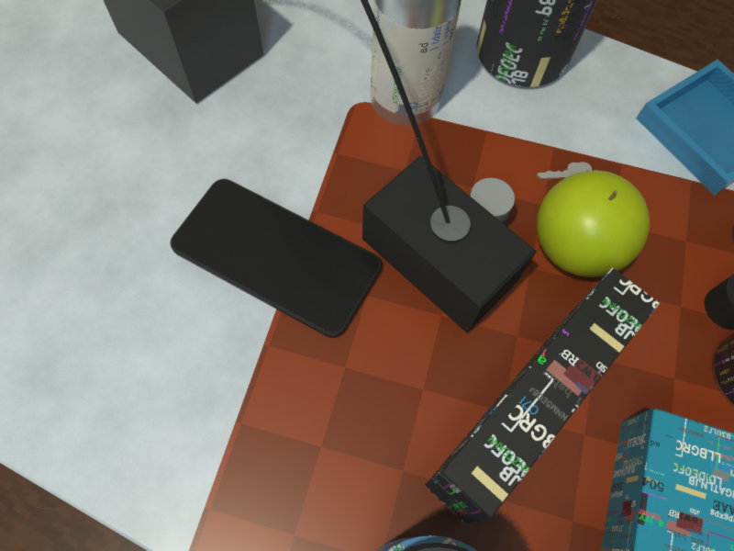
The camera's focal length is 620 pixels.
### I need to know which of the box seen at [540, 399] and the tray seen at [697, 124] is farther from the camera.
The tray

### Is the gap between the camera and the phone seen at [277, 257] smaller than 1 m? (Y/N)
Y

### Estimate depth: point [690, 108].
About 0.559 m

### How far off is the phone seen at [277, 257] from the box seen at [540, 399]?
About 0.228 m

### Is it point [672, 357] or point [547, 359] that's closer to the camera?
Point [547, 359]

### Taking point [179, 415] as the reference, how far behind it is point [369, 191] in depth?
About 0.076 m

### Report the depth value at point [241, 287].
About 0.476 m

### What distance separates point [241, 287] from the tray seen at [697, 124]?
About 0.423 m

